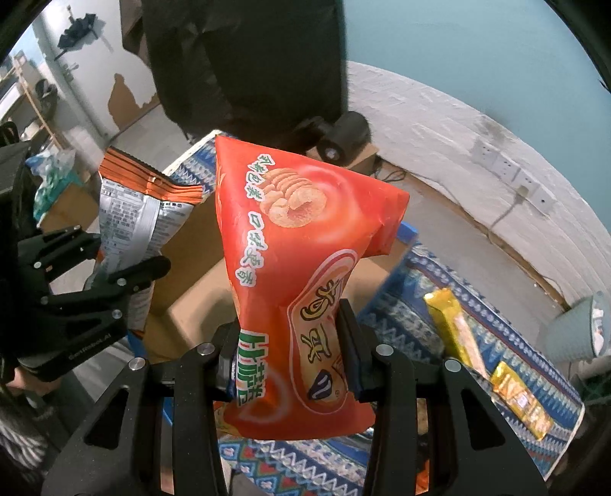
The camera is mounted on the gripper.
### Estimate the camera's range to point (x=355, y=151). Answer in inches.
30.6 in

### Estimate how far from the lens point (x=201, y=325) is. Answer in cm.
32.4 cm

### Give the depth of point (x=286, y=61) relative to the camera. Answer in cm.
49.4 cm

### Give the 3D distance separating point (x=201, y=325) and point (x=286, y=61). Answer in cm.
65.8 cm

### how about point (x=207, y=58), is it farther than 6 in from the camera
yep

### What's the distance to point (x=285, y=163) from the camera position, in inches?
3.5 in

